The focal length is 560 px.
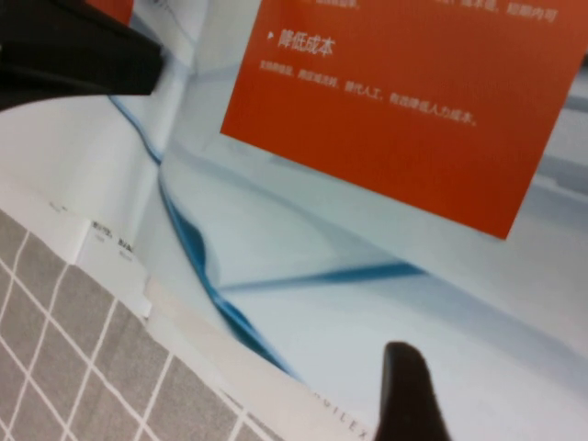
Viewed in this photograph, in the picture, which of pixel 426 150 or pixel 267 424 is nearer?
pixel 426 150

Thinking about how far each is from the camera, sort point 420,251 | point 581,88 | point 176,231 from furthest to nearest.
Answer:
point 176,231 > point 420,251 > point 581,88

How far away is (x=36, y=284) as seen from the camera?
31.9cm

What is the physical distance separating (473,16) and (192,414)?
0.598ft

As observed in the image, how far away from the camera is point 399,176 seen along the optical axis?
0.17 meters

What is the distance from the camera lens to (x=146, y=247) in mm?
247

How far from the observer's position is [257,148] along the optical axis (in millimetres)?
206

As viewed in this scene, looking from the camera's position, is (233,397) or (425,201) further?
(233,397)

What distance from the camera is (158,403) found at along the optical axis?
24.8 cm

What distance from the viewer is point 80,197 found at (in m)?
0.30

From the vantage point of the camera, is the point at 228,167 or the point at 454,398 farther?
the point at 228,167

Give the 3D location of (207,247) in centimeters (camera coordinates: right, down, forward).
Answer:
(-3.4, 0.6, 22.1)

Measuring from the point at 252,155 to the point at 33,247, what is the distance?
0.599ft

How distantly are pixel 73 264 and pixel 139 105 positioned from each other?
0.09 metres

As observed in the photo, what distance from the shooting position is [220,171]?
0.22m

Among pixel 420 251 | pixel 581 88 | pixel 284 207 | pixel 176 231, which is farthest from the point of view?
pixel 176 231

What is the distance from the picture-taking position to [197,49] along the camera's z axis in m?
0.24

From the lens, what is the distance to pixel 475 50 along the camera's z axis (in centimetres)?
15.7

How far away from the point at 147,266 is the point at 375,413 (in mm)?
120

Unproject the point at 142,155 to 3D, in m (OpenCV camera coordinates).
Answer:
(-0.071, -0.037, 0.265)

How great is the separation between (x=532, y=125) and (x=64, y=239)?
0.24 metres

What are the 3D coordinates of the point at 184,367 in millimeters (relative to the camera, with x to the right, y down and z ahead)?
(-47, 58, 240)

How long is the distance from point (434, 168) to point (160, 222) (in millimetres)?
128
